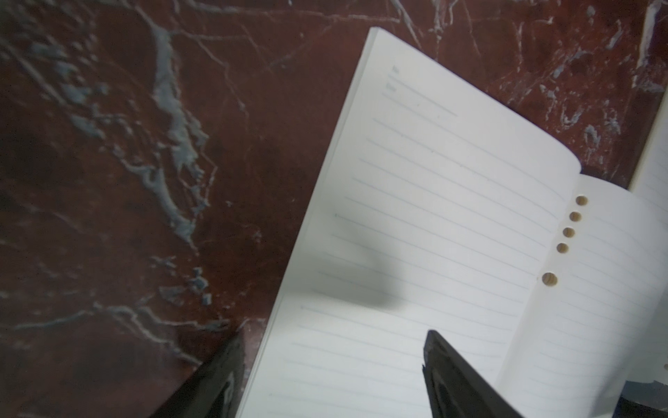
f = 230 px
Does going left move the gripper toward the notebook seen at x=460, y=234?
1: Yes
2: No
2
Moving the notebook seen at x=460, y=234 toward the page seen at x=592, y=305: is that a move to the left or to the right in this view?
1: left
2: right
2
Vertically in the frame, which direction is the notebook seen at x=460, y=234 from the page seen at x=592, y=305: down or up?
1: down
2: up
2
